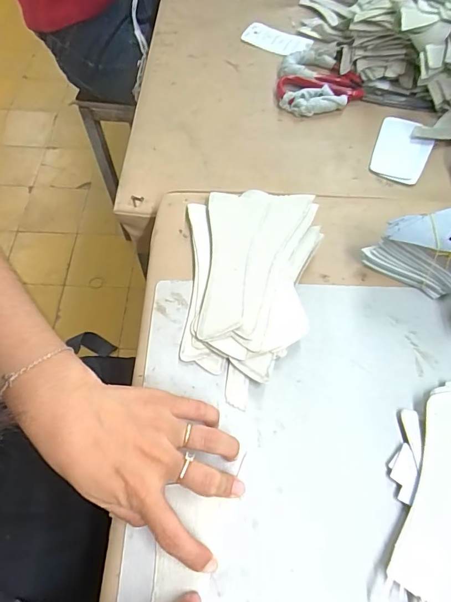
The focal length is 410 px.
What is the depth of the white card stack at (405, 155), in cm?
52.1
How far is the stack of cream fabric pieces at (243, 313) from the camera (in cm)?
37.7
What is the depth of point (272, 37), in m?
0.621
